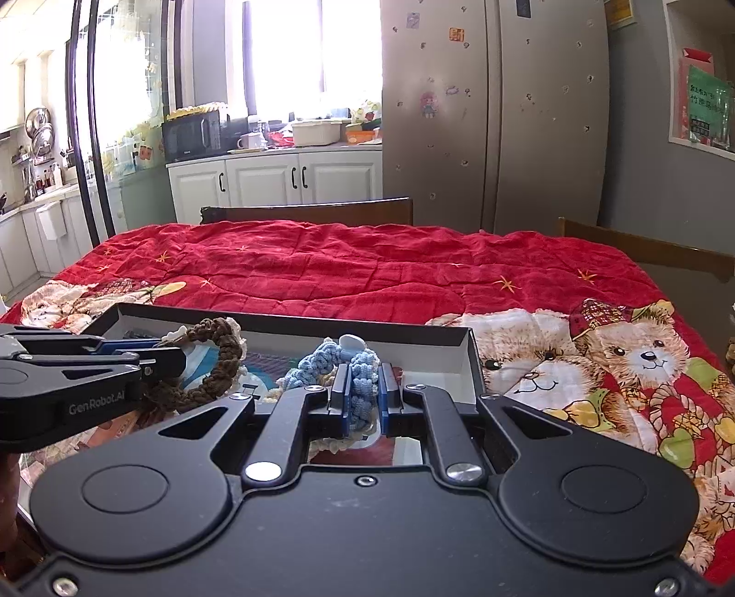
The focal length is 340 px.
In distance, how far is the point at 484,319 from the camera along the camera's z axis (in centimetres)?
29.4

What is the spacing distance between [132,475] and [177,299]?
1.146 ft

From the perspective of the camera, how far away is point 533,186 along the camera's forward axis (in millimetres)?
1150

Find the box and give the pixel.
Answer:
[367, 332]

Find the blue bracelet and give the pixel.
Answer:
(364, 367)

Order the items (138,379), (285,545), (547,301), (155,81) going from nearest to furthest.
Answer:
(285,545) < (138,379) < (547,301) < (155,81)

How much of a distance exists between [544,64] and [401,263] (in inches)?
44.23

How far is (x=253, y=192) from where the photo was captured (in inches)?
68.48

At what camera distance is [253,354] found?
0.25 metres

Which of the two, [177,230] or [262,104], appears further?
[262,104]

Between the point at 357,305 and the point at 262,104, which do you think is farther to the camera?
the point at 262,104

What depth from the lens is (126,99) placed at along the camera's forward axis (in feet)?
4.74

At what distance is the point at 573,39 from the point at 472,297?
1.26 m

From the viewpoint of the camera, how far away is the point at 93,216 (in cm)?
138.1

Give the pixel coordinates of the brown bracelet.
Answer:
(220, 357)

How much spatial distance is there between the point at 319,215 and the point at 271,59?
183.6 centimetres

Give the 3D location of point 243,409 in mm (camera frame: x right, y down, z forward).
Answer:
(-31, 31, 79)

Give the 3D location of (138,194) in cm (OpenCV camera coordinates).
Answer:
(-138.5, -57.5, 169.0)

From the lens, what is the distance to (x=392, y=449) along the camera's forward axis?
17.9 centimetres

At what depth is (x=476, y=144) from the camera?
112.9cm
